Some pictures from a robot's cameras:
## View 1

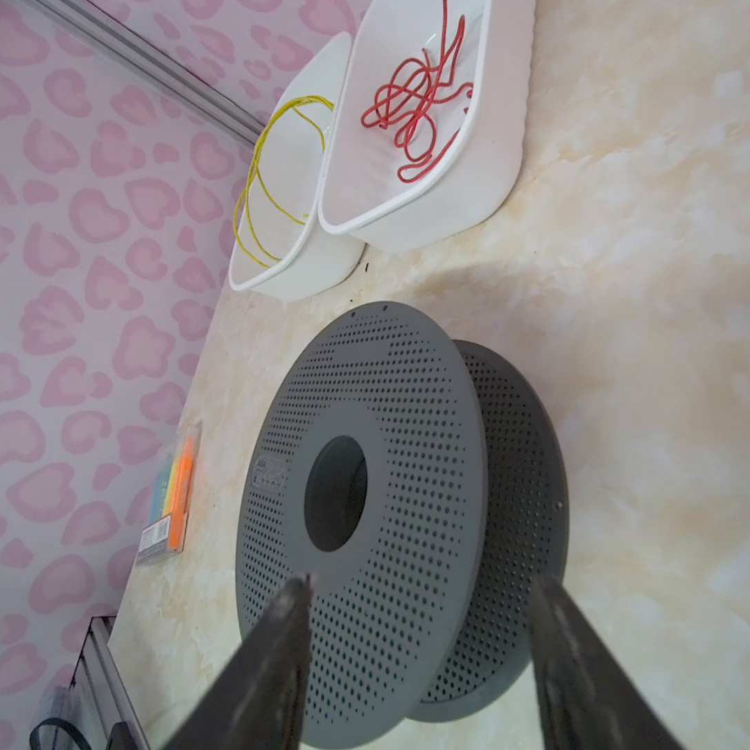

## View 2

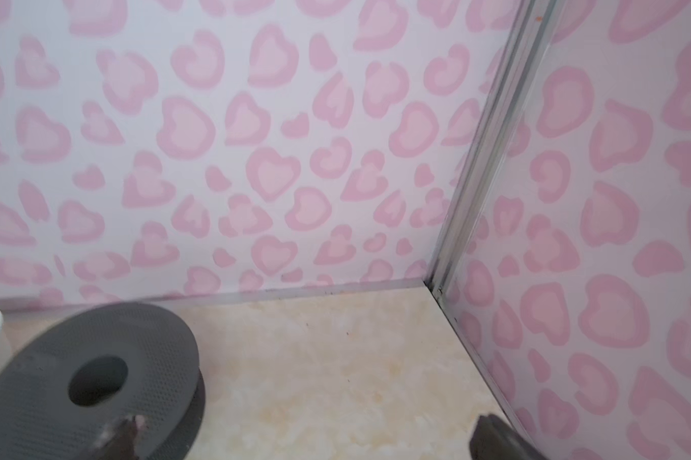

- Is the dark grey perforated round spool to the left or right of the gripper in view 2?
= left
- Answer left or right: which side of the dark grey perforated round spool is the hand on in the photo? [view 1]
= left
